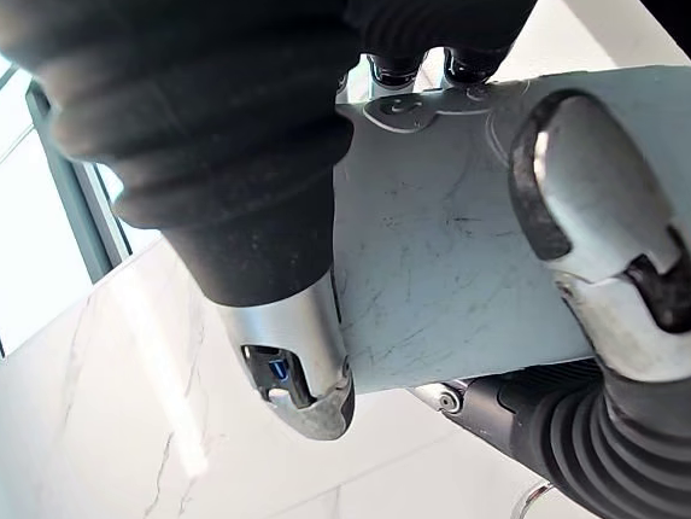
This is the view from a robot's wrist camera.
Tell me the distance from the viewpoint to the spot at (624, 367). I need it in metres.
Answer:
0.068 m
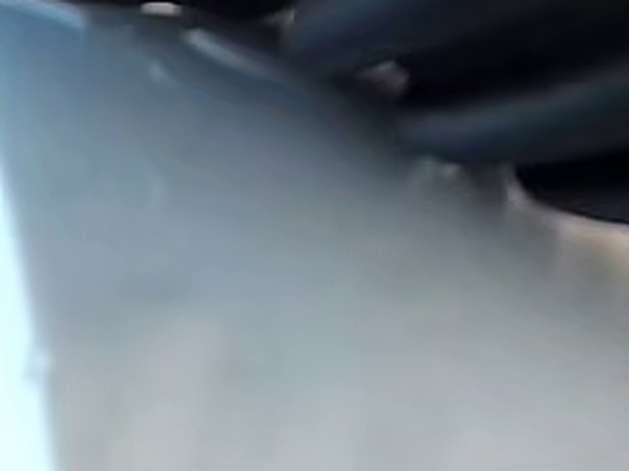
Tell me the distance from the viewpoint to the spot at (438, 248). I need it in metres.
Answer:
0.068 m
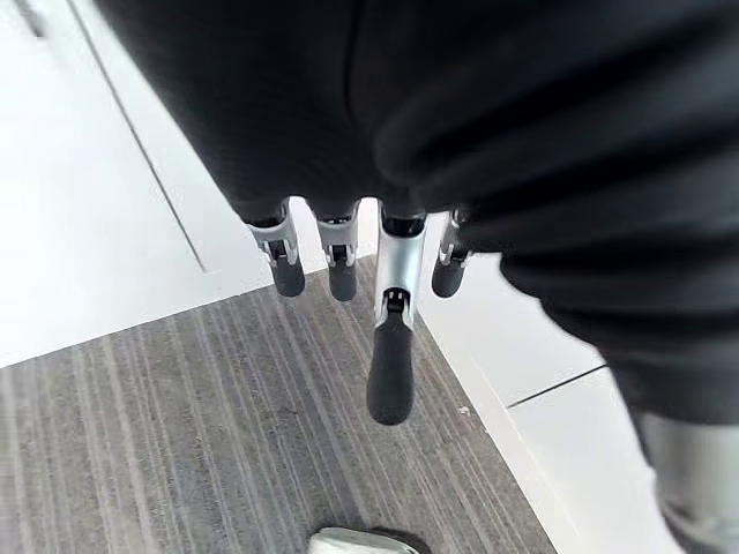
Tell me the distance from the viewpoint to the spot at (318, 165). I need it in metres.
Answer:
0.076 m
